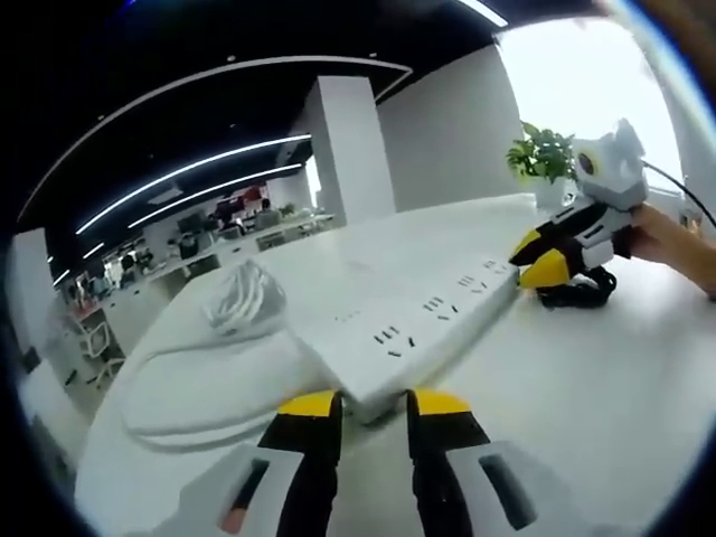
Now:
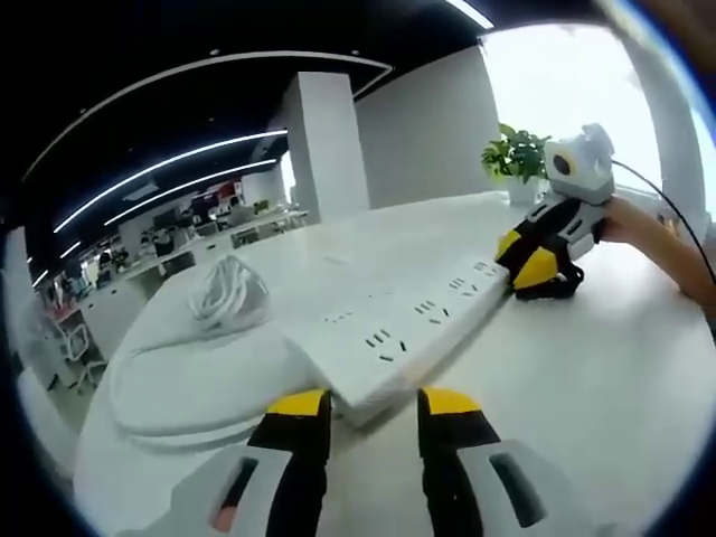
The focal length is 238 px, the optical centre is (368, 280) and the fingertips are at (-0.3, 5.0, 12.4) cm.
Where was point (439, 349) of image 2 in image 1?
[447, 345]
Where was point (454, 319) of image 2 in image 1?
[463, 315]
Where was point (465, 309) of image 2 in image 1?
[474, 305]
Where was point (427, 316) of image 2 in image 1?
[436, 312]
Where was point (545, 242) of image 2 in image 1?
[561, 244]
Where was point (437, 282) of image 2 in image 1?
[448, 280]
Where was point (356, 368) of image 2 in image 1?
[365, 365]
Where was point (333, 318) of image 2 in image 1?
[344, 317]
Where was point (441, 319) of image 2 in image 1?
[449, 315]
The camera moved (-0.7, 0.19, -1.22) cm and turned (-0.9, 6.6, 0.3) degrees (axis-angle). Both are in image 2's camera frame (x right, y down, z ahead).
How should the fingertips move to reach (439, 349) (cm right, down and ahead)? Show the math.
Same point in image 1: (447, 345)
Lens distortion: too large to triangulate
Estimated depth ≈ 13.3 cm
Right of the camera ≈ 4.2 cm
Down from the camera ≈ 4.1 cm
From the fingertips = (right, down, depth) - fingertips = (4.2, 4.1, 13.3) - (-0.3, 5.0, 12.4) = (4.5, -0.9, 0.9) cm
Is that point where the fingertips would close? maybe
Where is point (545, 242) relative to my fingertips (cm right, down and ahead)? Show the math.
Same point in image 1: (561, 244)
Lens distortion: too large to triangulate
Estimated depth ≈ 18.6 cm
Right of the camera ≈ 17.6 cm
Down from the camera ≈ -3.8 cm
From the fingertips = (right, down, depth) - fingertips = (17.6, -3.8, 18.6) - (-0.3, 5.0, 12.4) = (17.9, -8.8, 6.2) cm
Is that point where the fingertips would close? no
